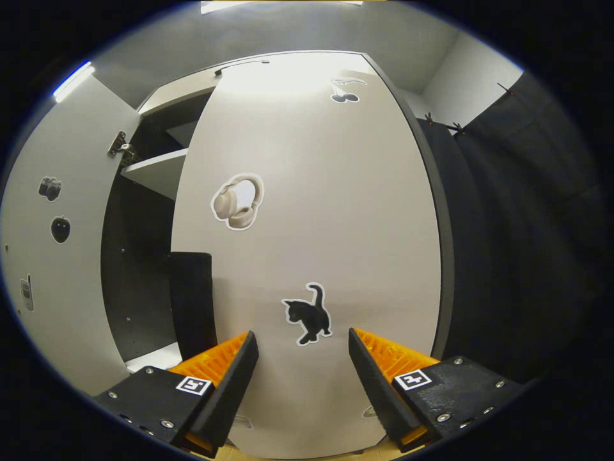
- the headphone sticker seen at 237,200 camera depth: 176 mm
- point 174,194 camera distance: 425 mm
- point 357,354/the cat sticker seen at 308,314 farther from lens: the cat sticker seen at 308,314
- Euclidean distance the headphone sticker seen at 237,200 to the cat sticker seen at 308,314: 129 mm
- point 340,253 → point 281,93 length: 242 mm
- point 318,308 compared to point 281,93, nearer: point 318,308
